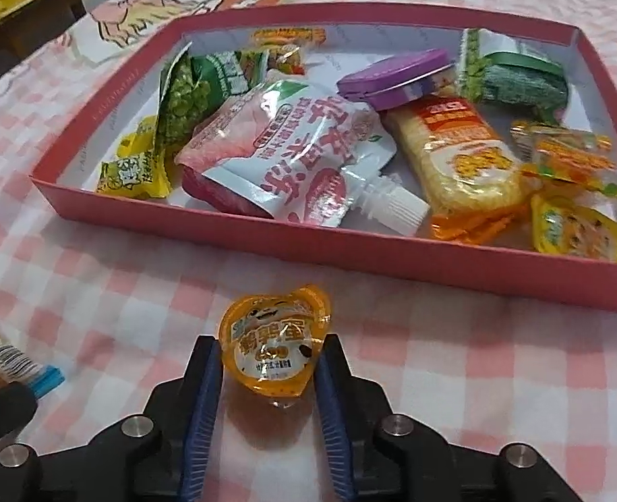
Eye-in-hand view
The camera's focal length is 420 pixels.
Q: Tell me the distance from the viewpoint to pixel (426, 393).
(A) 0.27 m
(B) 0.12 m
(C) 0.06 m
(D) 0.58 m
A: B
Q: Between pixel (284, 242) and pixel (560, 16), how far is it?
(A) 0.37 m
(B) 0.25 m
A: A
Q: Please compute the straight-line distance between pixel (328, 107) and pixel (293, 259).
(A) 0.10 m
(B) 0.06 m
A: B
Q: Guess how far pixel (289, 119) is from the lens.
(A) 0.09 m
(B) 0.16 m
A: B
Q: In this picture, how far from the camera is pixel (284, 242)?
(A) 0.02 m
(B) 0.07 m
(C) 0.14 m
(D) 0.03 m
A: C
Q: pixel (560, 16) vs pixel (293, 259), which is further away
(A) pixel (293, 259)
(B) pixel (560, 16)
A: B
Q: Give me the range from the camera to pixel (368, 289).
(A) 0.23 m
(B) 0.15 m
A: B
